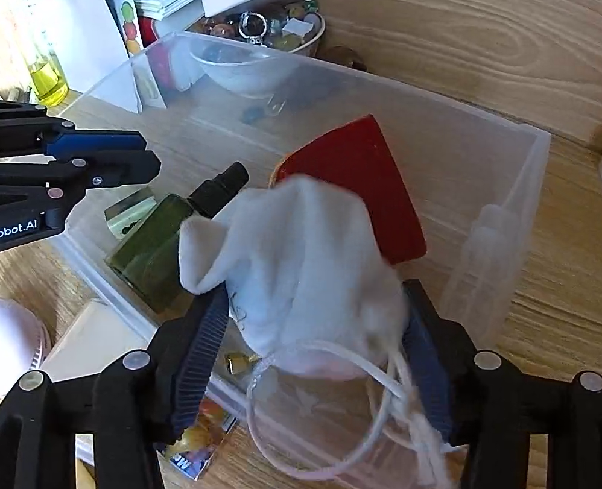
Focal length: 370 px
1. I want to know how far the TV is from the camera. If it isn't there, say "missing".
missing
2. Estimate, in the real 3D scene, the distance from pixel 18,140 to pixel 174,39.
Best guess: 14 cm.
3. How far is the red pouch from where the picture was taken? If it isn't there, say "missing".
The camera is 18 cm from the red pouch.
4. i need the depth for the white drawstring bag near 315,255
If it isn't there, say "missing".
About 11 cm.
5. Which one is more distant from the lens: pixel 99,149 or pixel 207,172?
Pixel 207,172 is further.
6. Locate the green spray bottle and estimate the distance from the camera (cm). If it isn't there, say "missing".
152,243, 17 cm
